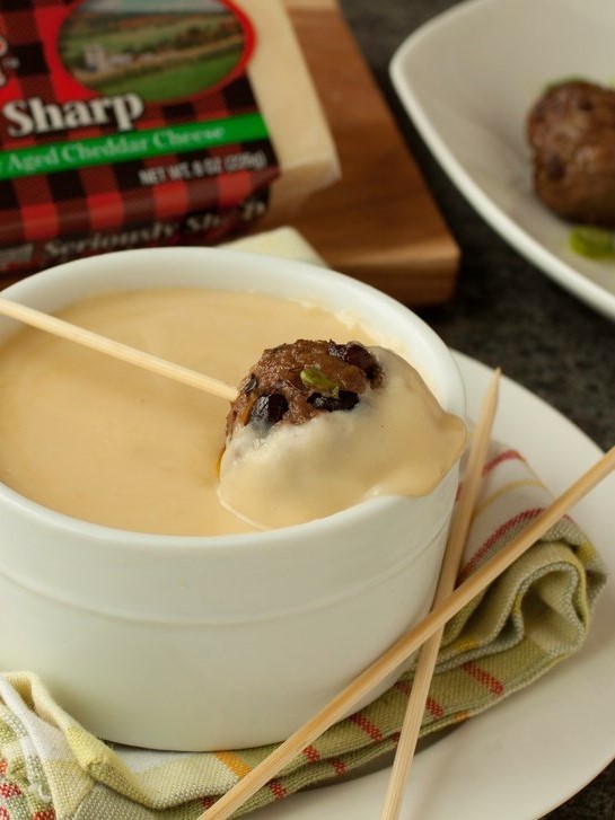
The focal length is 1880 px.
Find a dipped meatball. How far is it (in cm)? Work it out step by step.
Pixel: (331, 432)
Edge pixels: (222, 455), (459, 419)
Size in the image = sqrt((459 - 222)**2 + (455 - 419)**2) = 240 px
Actual size ~ 4.4 cm
Depth = focal length * actual size / size in the image = 1880 * 4.4 / 240 = 34.5 cm
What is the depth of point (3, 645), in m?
0.360
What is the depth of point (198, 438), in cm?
36.6
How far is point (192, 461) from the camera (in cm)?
36.0
